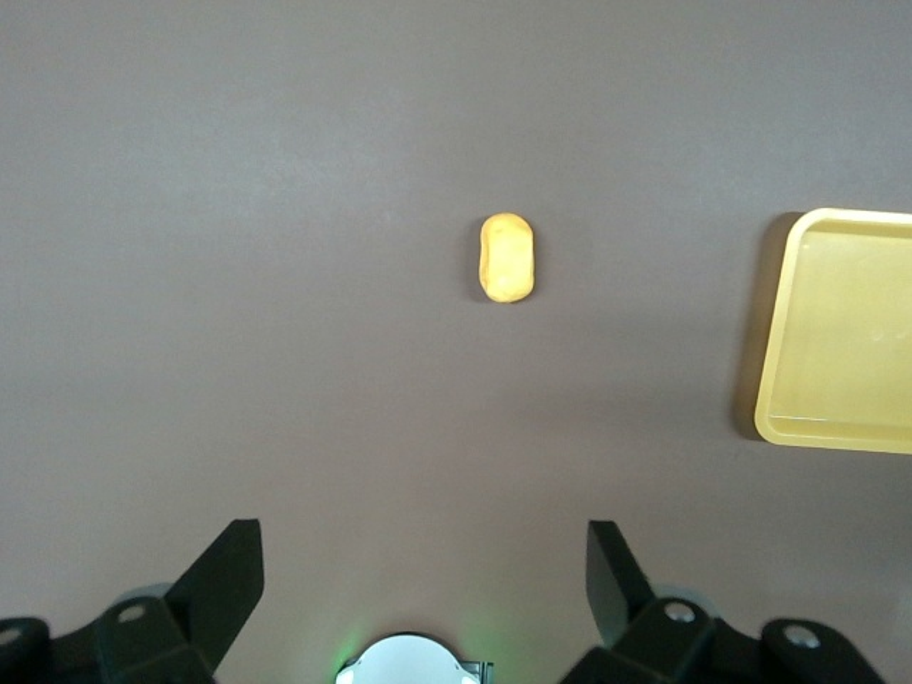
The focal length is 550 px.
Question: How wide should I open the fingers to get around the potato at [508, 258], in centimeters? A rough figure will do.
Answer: 6

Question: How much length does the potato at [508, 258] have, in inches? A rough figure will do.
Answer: 4

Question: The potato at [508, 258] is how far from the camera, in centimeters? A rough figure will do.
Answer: 55

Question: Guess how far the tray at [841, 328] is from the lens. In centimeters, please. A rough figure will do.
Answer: 60

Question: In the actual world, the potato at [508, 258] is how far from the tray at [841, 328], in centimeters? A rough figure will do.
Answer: 38

